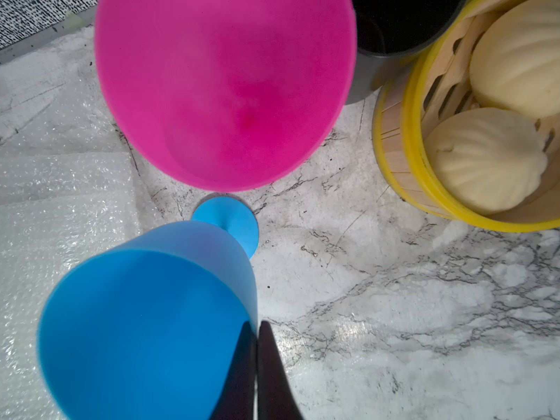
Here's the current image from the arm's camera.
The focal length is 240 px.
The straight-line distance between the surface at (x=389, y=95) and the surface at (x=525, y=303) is 24.0 cm.
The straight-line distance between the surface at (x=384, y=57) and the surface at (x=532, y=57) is 11.3 cm.
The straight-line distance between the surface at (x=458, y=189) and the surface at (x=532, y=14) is 11.3 cm.
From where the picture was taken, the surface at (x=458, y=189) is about 18.6 cm away.
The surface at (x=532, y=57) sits 17.0 cm from the camera.
